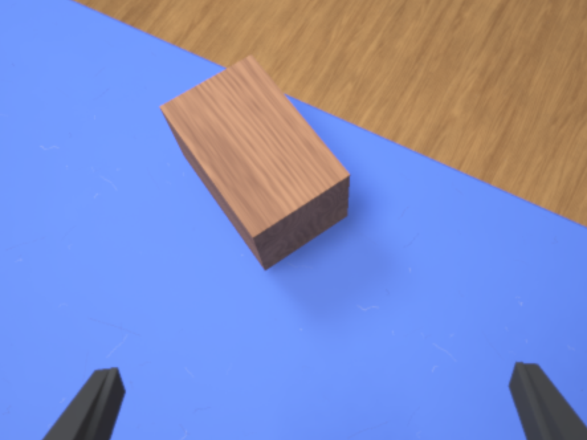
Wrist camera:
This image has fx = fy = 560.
I'd like to know the distance between the block at pixel (259, 161) and point (82, 215). Use inches. Roughly is fine.
Answer:
roughly 4 in
I'd like to know the distance between point (168, 233) and point (251, 373). Use inches. Roughly is fine.
Answer:
roughly 3 in
I'd like to know the distance between point (263, 106) and point (530, 92). Use inches. Roughly is fine.
Answer:
roughly 37 in
I'd like to know the distance between point (29, 92) and point (70, 158). Use inches. Roughly is fine.
Answer:
roughly 2 in
Tell me which of point (530, 92) and the block at pixel (259, 161) is more distant from the lens.
Answer:
point (530, 92)
Find the depth of point (168, 233). Use inches. Roughly is fine.
Answer:
roughly 10 in
Please verify whether the lens is less than 5 in from point (263, 106). (Y/N)
Answer:
N
Estimate the camera's range to point (82, 215). Use inches. Roughly is fine.
Answer:
roughly 10 in
